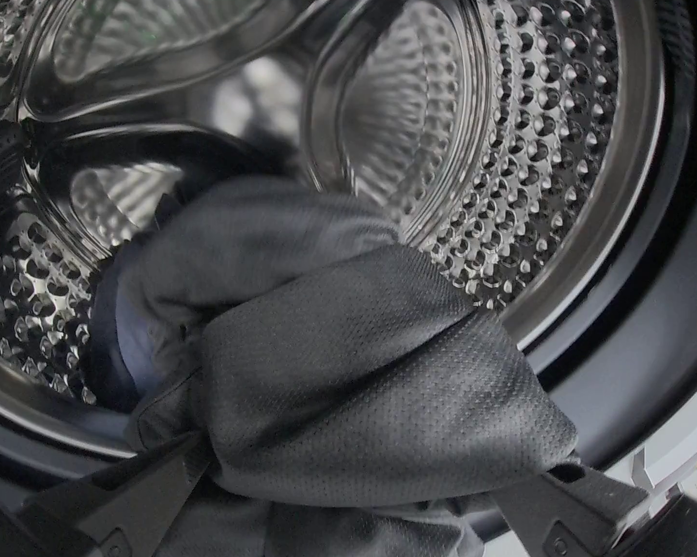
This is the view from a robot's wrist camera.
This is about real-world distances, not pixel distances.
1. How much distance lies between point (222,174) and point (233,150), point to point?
Somewhere around 2.7 cm.
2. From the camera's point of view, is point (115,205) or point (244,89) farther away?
Point (115,205) is farther.
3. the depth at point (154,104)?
Looks like 14.9 cm.
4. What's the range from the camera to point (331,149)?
Estimated at 22.4 cm.
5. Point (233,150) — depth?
I'd estimate 19.6 cm.
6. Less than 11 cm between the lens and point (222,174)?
No
